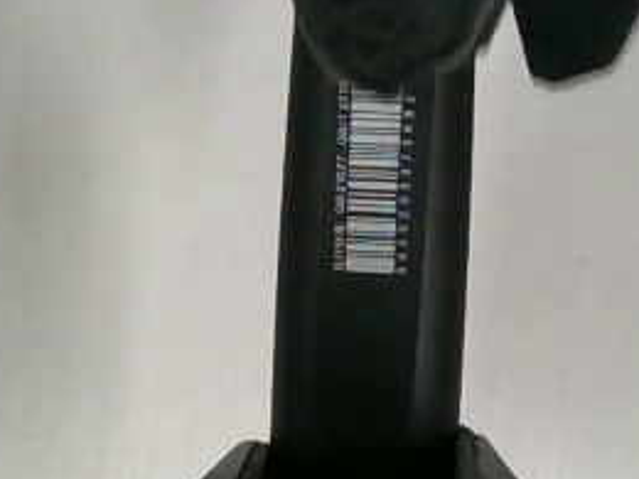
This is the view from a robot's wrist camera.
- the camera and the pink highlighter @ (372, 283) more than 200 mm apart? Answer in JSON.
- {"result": false}
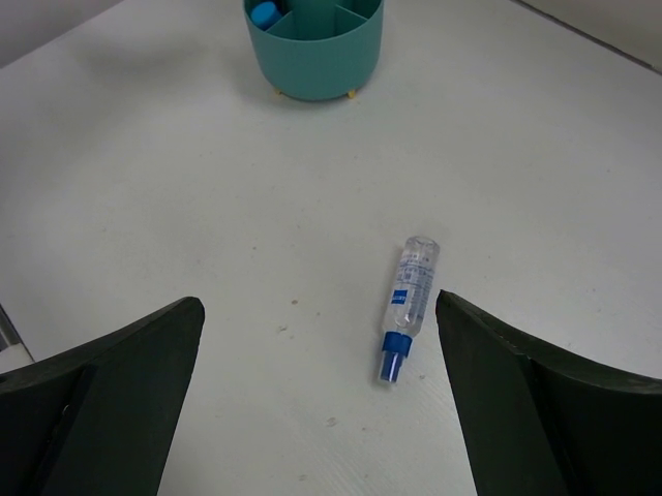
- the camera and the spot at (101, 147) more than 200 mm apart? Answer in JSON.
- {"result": true}
